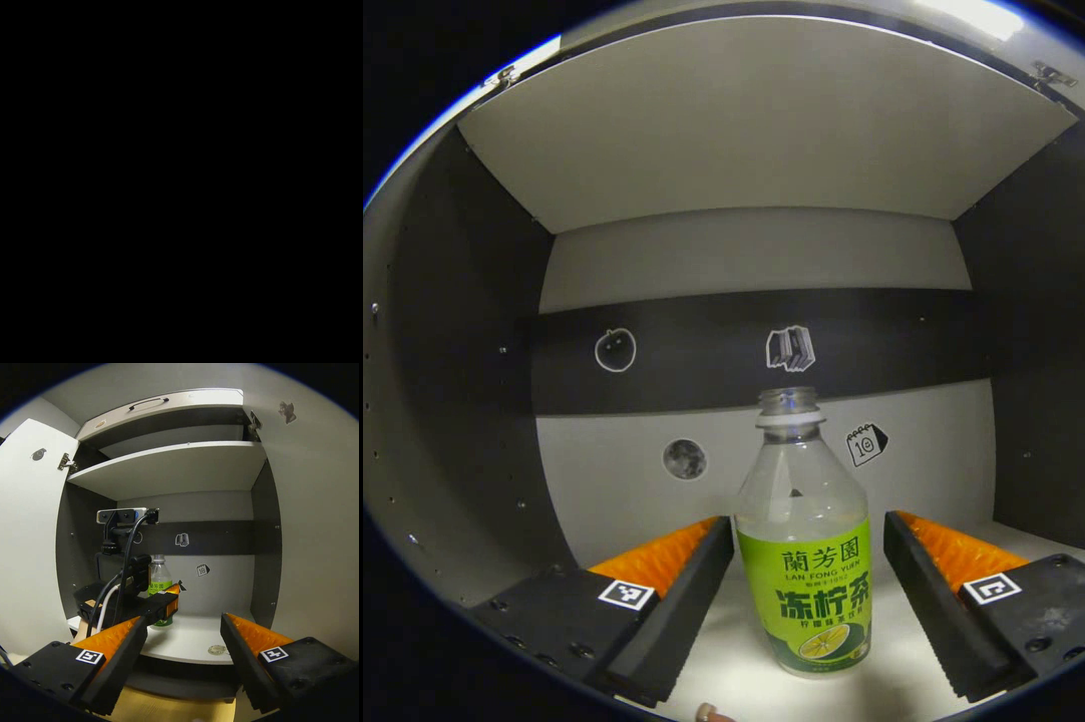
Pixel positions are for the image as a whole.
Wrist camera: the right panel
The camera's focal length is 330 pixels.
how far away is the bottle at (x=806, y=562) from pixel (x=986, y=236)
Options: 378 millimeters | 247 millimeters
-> 378 millimeters
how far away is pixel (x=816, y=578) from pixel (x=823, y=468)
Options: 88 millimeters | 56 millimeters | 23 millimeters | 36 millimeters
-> 56 millimeters
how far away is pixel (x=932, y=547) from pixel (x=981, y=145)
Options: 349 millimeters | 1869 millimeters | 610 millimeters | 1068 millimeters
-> 349 millimeters
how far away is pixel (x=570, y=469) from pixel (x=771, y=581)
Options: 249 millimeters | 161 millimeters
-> 249 millimeters
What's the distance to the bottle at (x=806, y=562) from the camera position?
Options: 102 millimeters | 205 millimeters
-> 102 millimeters
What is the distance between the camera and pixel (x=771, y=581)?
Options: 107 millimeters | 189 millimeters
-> 107 millimeters
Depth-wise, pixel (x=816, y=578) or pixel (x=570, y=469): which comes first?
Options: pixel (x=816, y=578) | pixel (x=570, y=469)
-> pixel (x=816, y=578)
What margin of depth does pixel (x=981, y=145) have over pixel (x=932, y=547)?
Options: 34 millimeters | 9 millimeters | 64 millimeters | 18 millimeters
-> 64 millimeters
